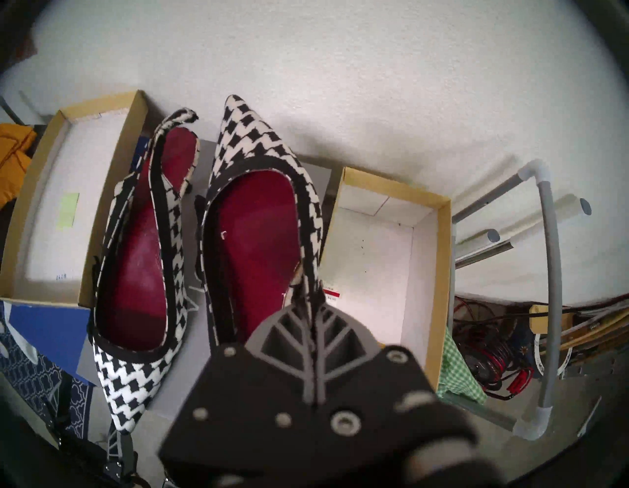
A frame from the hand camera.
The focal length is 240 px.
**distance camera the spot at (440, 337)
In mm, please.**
Approximately 236 mm.

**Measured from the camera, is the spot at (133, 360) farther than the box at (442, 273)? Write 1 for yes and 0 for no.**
0

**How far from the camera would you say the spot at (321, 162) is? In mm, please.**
Approximately 366 mm.

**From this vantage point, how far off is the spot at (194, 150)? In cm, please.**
Approximately 20.6 cm.

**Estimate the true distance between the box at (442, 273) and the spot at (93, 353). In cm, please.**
Approximately 35.9 cm.

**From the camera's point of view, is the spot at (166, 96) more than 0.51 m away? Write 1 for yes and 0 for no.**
0

